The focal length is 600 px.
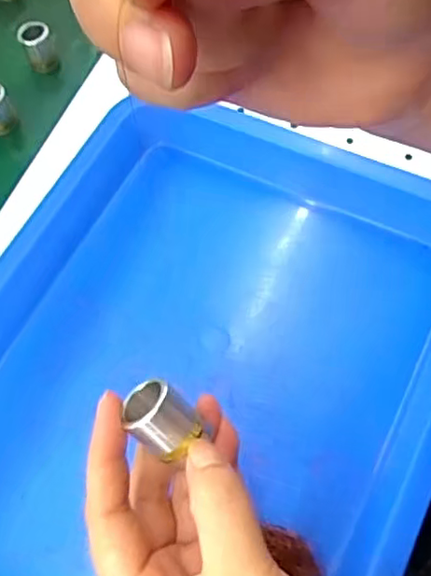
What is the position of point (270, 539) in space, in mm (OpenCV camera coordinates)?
(25, 115, 274)

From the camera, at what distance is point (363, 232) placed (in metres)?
0.366

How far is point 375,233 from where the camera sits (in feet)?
1.202

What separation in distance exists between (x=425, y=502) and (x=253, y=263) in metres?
0.159

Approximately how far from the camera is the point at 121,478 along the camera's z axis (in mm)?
213

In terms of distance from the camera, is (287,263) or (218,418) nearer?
(218,418)

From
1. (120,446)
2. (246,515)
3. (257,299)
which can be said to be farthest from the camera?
(257,299)

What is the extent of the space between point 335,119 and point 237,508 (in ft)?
0.408

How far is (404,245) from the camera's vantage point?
0.366 meters

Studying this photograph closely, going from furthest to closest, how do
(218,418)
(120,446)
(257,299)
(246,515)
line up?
(257,299), (218,418), (120,446), (246,515)

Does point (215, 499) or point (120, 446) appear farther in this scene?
point (120, 446)

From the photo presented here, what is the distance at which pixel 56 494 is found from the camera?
1.032 feet

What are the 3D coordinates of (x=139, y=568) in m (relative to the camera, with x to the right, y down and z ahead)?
(-0.026, 0.096, 0.203)

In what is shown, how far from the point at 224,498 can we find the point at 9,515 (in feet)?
0.545

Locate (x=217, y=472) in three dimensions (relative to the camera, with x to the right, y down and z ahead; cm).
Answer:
(0.1, 6.3, 20.3)

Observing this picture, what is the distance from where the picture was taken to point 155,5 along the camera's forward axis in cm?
9.8

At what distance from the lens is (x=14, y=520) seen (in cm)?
30.7

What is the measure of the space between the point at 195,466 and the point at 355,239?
0.667ft

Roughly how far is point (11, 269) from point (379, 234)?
21.6 centimetres

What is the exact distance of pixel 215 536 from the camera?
0.624 ft

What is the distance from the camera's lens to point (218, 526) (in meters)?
0.191

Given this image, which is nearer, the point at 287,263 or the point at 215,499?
the point at 215,499

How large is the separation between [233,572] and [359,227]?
9.27 inches
